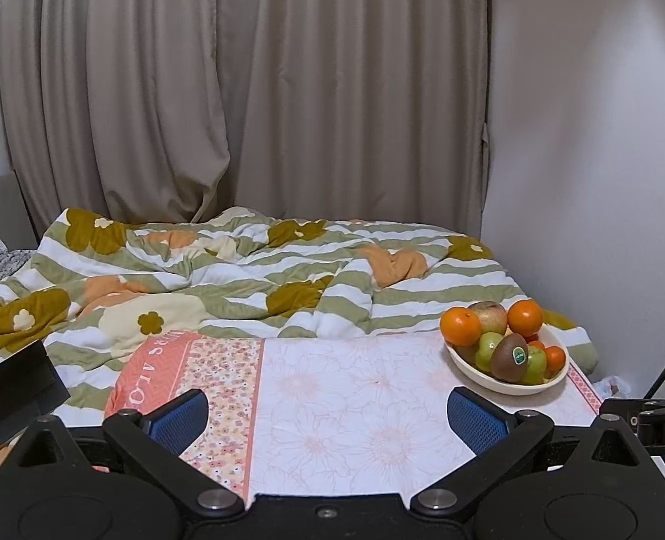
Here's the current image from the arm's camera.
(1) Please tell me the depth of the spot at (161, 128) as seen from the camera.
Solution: About 1285 mm.
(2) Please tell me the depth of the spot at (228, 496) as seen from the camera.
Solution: About 59 mm.
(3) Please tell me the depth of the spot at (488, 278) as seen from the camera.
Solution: About 1101 mm.
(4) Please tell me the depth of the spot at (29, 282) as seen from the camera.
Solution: About 888 mm.
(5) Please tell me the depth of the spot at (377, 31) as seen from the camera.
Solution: About 1308 mm.
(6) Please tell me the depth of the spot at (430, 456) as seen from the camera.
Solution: About 362 mm.
